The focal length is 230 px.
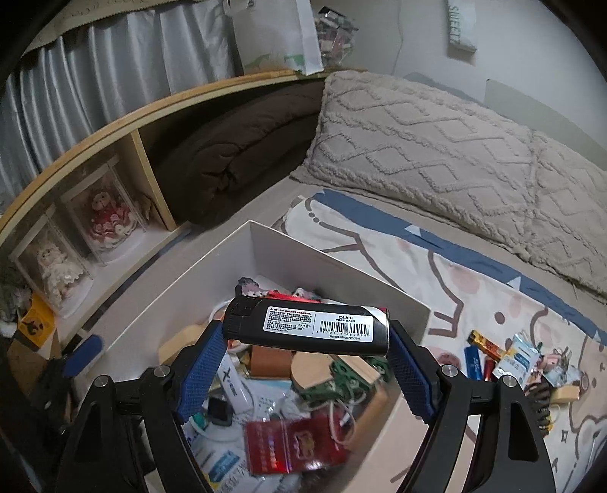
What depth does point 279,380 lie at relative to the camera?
23.4cm

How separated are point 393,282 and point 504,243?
0.355 metres

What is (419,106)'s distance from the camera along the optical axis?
452 mm

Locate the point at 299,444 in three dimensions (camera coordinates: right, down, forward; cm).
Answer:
(-0.5, 16.3, 16.2)

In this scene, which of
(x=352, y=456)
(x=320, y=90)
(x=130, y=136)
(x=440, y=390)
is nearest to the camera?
(x=440, y=390)

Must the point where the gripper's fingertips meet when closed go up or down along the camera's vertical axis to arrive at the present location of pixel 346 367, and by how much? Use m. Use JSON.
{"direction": "down", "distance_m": 0.075}

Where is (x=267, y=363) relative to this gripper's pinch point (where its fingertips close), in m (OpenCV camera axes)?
(-0.042, 0.074, 0.106)

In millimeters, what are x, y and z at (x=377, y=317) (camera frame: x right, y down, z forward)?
(33, 26, 102)

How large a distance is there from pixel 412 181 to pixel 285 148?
0.325 meters

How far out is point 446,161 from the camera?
0.453 meters

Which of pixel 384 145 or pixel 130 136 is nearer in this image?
pixel 130 136

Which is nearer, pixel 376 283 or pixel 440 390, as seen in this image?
pixel 440 390

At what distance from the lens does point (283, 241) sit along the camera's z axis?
29.7 cm

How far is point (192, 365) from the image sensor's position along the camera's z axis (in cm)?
7.6

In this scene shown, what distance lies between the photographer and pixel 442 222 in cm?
50.7

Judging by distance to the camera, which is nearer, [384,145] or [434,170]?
[434,170]

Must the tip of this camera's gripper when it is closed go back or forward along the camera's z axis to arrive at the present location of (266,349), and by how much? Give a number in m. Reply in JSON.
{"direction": "forward", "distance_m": 0.115}

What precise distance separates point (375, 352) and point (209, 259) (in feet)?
0.770

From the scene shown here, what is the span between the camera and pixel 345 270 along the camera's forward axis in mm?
266

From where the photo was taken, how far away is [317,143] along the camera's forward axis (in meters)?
0.588

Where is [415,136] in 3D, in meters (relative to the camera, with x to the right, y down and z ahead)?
(0.270, -0.307, 0.471)

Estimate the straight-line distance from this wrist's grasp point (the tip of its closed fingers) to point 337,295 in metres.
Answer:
0.173

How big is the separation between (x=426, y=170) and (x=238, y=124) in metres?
0.442

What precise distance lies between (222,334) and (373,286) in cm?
19.0

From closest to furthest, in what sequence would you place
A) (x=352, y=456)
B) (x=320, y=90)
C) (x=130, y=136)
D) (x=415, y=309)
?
(x=352, y=456) < (x=415, y=309) < (x=130, y=136) < (x=320, y=90)

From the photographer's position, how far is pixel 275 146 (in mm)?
511

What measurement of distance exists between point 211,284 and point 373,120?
0.534m
